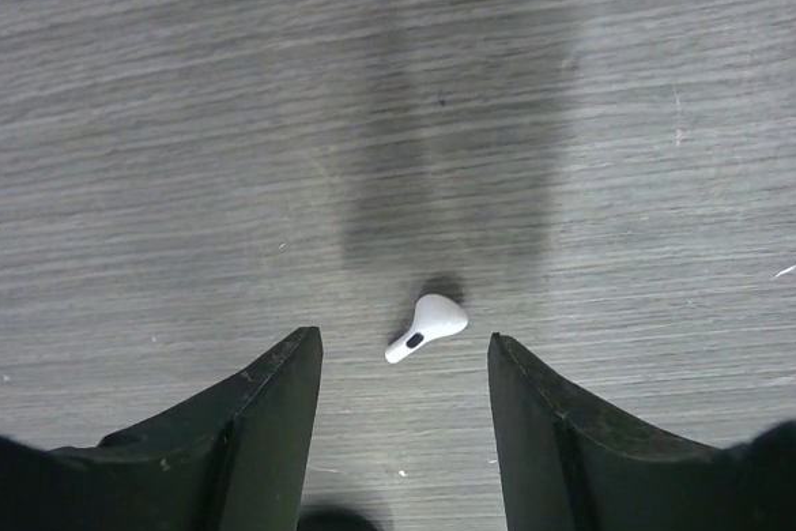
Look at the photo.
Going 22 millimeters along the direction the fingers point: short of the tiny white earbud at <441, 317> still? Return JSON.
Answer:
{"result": false}
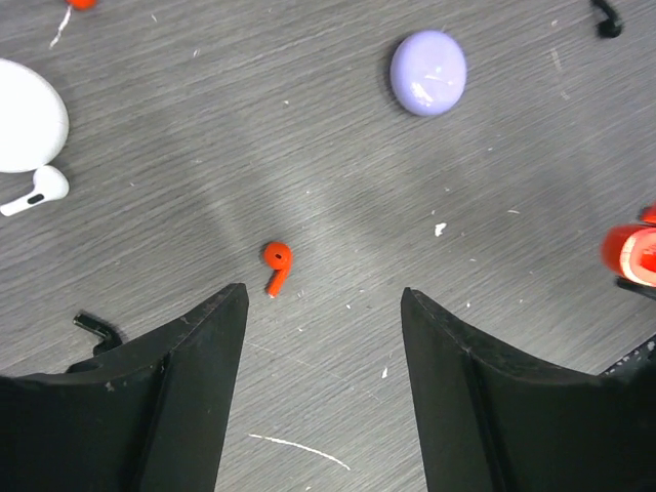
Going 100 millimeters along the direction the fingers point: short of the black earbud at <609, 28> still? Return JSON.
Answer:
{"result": true}
